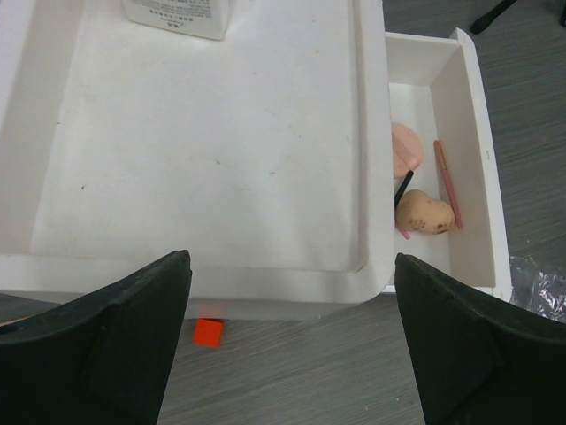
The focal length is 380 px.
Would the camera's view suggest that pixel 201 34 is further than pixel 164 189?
Yes

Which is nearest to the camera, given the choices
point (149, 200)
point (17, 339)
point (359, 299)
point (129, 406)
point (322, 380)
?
point (17, 339)

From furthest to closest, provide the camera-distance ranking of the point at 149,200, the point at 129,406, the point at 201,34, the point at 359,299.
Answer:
the point at 201,34
the point at 149,200
the point at 359,299
the point at 129,406

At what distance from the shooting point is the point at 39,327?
0.256ft

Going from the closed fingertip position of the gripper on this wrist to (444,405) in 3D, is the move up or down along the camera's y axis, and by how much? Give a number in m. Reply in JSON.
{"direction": "down", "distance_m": 0.032}

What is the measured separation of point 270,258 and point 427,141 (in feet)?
0.922

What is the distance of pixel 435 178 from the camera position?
0.388 metres

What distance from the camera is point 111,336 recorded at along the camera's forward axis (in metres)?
0.088

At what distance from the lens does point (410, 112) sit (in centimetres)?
41.0

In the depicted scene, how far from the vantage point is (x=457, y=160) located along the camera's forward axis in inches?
14.31

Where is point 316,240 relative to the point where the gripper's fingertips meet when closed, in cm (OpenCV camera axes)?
(1.4, -0.4, 4.7)

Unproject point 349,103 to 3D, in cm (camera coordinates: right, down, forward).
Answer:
(3.9, -6.3, 22.1)

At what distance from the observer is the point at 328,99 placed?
221 mm

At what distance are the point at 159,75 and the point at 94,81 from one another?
36 mm

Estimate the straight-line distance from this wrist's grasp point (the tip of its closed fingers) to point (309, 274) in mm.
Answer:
29

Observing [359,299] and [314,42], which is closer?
[359,299]

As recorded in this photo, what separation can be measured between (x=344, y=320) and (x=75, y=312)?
36.2cm

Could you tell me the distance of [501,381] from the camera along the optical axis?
70 mm

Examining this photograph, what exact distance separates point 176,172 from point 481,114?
11.00 inches

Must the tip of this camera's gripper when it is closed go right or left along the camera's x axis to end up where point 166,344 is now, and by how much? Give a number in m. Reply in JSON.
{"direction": "left", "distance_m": 0.041}

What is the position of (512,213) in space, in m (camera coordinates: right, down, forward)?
(0.289, 0.002, 0.466)

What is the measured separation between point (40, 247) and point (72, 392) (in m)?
0.140

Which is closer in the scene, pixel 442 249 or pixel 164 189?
pixel 164 189

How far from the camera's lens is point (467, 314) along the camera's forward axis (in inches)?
3.35

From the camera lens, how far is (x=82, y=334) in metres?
0.077

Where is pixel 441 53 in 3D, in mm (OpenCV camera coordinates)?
(158, -158, 372)

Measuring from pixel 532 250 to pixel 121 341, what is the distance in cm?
49.9
